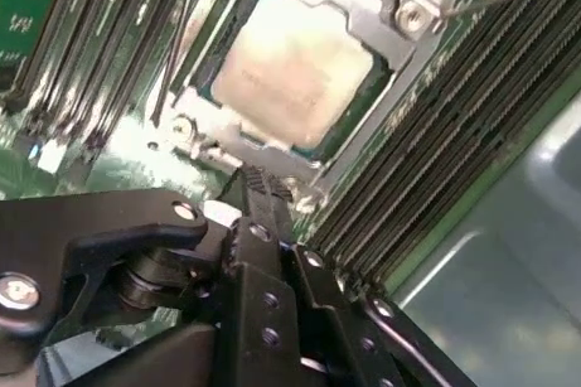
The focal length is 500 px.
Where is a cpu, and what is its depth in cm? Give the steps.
Location: (296, 61)
Endpoints: (257, 126), (332, 9)
Size in pixels = sqrt((332 - 257)**2 + (126 - 9)**2) = 139 px
True size ~ 4.3 cm
Distance = focal length * true size / size in pixels = 500 * 4.3 / 139 = 15.5 cm
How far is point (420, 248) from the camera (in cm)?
20.3
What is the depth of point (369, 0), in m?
0.155
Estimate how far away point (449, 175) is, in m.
0.187
